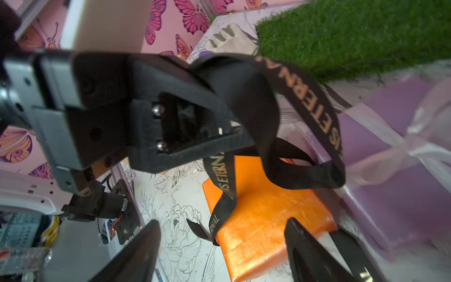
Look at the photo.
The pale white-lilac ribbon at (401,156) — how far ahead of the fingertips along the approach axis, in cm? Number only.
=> 6.9
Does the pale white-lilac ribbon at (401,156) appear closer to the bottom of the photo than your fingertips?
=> no
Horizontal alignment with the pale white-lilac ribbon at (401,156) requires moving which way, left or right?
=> right
